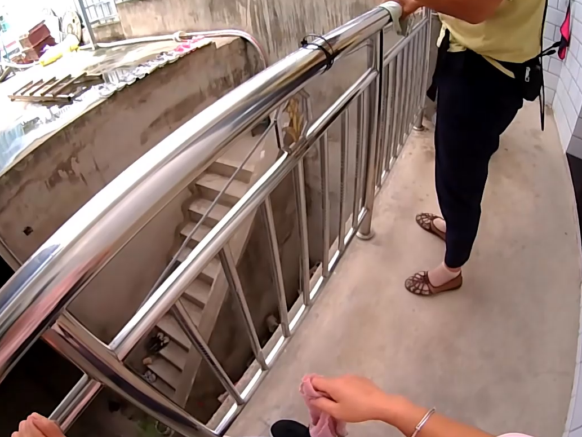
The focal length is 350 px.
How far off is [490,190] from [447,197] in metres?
0.79

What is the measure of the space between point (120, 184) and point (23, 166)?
8.573 ft

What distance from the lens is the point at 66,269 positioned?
0.27 metres

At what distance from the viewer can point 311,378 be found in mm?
490

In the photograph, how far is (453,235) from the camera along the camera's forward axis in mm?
1130

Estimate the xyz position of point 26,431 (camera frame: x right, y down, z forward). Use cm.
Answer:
(-31.6, 25.7, 26.9)

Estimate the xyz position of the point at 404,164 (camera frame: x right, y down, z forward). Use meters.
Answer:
(0.659, -0.316, 1.929)

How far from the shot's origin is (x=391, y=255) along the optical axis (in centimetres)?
141.7

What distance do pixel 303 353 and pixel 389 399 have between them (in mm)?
768

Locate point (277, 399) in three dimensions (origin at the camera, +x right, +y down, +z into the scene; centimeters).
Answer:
(-3.3, 57.8, 101.1)

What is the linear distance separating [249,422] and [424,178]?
1.49 meters

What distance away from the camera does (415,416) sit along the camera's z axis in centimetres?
38.4

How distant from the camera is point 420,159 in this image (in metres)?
1.94

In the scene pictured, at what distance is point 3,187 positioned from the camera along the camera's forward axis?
6.374 ft

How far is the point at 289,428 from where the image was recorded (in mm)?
874

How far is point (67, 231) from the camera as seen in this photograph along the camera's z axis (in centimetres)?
28.6
